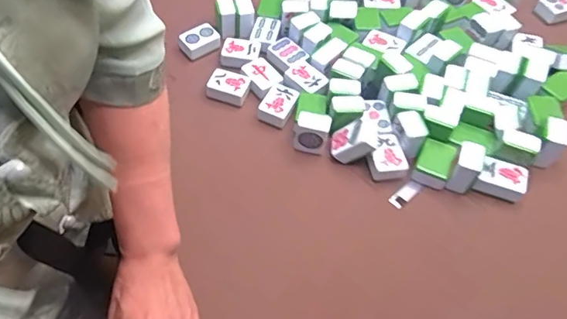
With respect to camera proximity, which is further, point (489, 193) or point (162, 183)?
point (489, 193)

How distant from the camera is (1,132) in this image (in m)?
0.22

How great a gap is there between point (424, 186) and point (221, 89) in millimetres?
282

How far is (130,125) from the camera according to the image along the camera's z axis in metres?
0.40

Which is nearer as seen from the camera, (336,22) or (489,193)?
(489,193)

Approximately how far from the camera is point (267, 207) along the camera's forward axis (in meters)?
0.61

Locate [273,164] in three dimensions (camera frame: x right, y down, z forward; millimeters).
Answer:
(-14, 6, 627)

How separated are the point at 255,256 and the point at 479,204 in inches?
10.66

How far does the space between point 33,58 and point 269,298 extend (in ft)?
1.43

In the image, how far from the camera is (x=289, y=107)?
2.100 ft

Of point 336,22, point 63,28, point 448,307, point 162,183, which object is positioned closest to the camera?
point 63,28

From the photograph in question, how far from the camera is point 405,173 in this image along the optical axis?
602mm

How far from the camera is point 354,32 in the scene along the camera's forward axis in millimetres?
726

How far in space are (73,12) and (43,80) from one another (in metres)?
0.04

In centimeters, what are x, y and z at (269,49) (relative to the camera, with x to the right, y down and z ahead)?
(-2.2, -15.7, 69.7)

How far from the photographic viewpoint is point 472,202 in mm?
613

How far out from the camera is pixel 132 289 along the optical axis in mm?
435

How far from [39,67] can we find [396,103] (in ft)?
1.58

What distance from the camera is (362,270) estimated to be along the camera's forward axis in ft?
1.95

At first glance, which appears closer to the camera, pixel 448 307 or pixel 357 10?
pixel 448 307

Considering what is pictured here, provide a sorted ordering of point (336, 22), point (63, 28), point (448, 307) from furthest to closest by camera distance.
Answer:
point (336, 22) → point (448, 307) → point (63, 28)

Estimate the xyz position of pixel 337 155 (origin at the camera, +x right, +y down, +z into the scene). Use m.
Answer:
(0.063, -0.005, 0.615)

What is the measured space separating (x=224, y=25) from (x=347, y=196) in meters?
0.31
